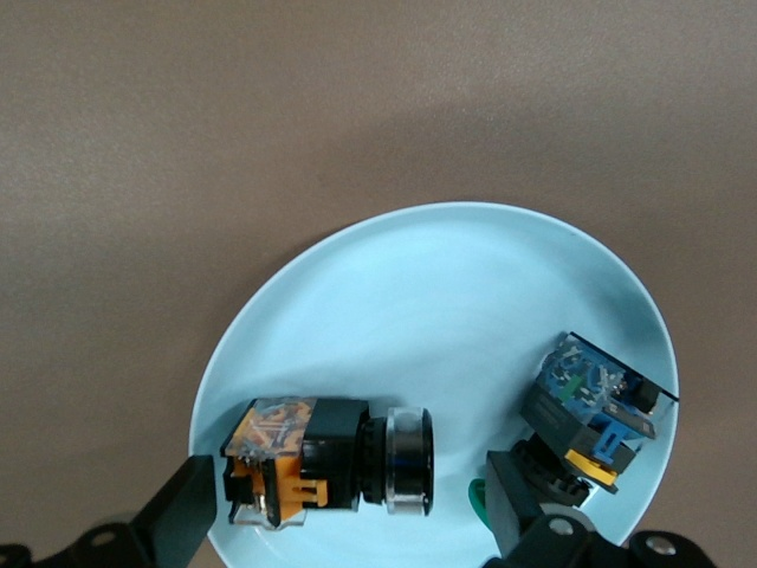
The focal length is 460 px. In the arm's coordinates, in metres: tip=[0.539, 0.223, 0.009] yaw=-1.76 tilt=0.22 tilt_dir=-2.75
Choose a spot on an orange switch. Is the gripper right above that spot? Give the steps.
Orange switch: at (325, 462)
Going straight down, the gripper lands at: (353, 462)
Offset right in the image: about -0.009 m
Offset up in the image: about 0.011 m
Image right, in the arm's axes = (cos(yaw), sin(yaw)) = (cos(-1.76), sin(-1.76)) = (-0.188, -0.982)
Image up, in the arm's axes = (-sin(yaw), cos(yaw)) = (0.982, -0.188)
Move = offset right * image right + offset up * image up = -0.009 * (-0.188, -0.982) + 0.011 * (0.982, -0.188) = (0.012, 0.007) m
Target = tip + move = (0.539, 0.223) + (0.012, 0.007) = (0.551, 0.230) m
Length of the move = sqrt(0.012^2 + 0.007^2) = 0.014 m
Lined up (within 0.02 m)? 0.014 < 0.02, so yes
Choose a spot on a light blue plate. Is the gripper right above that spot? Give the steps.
Light blue plate: at (438, 296)
Going straight down, the gripper lands at: (353, 462)
Offset right in the image: about 0.037 m
Offset up in the image: about 0.053 m
Image right, in the arm's axes = (cos(yaw), sin(yaw)) = (cos(-1.76), sin(-1.76)) = (-0.188, -0.982)
Image up, in the arm's axes = (-sin(yaw), cos(yaw)) = (0.982, -0.188)
Move = offset right * image right + offset up * image up = 0.037 * (-0.188, -0.982) + 0.053 * (0.982, -0.188) = (0.045, -0.046) m
Target = tip + move = (0.539, 0.223) + (0.045, -0.046) = (0.584, 0.177) m
Length of the move = sqrt(0.045^2 + (-0.046)^2) = 0.064 m
Lined up (within 0.02 m)? 0.064 >= 0.02, so no
